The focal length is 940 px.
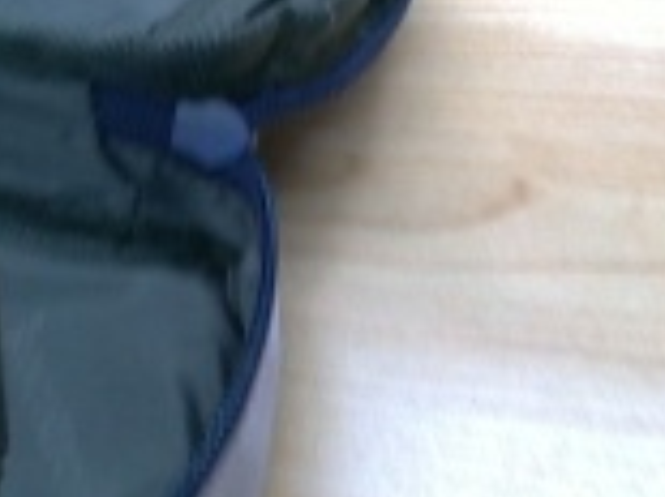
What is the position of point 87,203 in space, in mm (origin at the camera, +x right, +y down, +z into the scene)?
(-47, -9, 176)

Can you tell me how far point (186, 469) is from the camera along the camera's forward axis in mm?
156

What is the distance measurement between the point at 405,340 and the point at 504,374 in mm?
19

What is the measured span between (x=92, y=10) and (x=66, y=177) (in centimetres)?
3.2

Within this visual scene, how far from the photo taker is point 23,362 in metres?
0.168

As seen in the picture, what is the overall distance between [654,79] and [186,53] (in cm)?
9.8

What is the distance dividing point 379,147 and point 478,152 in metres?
0.020

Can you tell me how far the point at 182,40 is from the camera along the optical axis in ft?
0.522

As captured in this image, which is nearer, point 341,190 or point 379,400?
point 379,400

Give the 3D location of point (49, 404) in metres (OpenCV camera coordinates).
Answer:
(-0.051, 0.028, 0.164)

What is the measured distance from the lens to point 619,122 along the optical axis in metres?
0.191

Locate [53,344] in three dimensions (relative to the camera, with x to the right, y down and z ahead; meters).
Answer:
(-0.051, 0.018, 0.169)

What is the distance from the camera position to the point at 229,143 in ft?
0.531

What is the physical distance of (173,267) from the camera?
0.568ft

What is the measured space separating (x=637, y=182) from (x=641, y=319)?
2.9 centimetres

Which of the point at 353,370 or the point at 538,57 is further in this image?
the point at 538,57

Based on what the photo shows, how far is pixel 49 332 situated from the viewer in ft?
0.557

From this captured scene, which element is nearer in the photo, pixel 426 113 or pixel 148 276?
pixel 148 276

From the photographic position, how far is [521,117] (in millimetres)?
193

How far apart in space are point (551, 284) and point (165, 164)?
75 mm

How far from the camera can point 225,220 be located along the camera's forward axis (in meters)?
0.169
